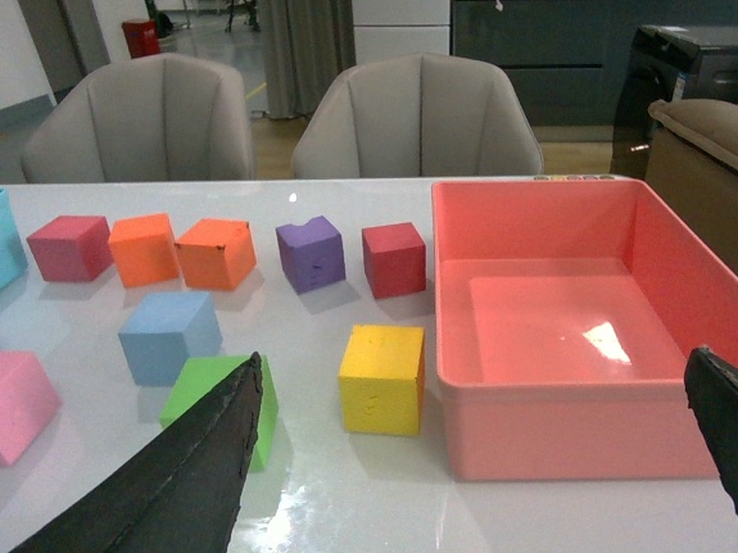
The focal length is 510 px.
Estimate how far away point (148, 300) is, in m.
0.467
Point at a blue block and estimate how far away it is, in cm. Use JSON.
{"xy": [172, 327], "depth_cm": 43.2}
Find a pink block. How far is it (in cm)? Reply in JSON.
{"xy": [30, 402], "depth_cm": 40.3}
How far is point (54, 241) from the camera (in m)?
0.588
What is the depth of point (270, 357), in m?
0.494
